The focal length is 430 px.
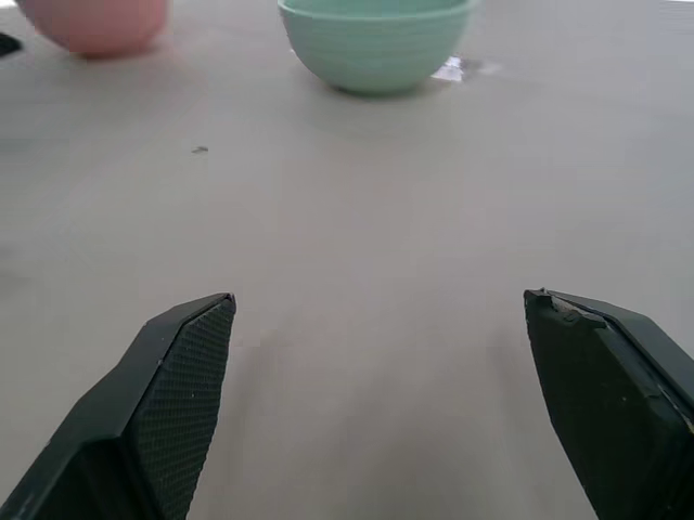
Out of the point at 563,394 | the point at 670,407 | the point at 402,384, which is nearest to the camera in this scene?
the point at 670,407

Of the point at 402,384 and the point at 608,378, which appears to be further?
the point at 402,384

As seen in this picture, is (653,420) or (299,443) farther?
(299,443)

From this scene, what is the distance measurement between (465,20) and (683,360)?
24.6cm

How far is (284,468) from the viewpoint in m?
0.100

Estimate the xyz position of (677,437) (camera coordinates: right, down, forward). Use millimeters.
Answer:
(45, 24, 56)

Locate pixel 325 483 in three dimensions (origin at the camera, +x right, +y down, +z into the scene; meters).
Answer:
(-0.003, 0.052, 0.098)

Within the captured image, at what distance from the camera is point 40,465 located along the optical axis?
5.5 cm

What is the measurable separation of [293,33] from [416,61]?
0.079 metres

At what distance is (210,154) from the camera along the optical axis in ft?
0.818

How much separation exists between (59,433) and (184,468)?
0.021 meters

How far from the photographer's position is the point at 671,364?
64 mm

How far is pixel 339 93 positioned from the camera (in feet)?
1.021

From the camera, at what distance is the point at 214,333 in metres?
0.089

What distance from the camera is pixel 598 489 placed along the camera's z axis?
71 millimetres

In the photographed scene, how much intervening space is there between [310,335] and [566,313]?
75 mm

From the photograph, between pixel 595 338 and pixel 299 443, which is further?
pixel 299 443

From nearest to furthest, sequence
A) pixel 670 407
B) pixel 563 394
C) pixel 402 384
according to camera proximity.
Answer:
pixel 670 407 → pixel 563 394 → pixel 402 384

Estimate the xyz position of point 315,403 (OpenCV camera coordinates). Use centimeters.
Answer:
(-0.6, 3.9, 11.6)

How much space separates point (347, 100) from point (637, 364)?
0.273m

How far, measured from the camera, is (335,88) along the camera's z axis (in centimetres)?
31.8

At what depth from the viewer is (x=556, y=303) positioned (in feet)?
0.291
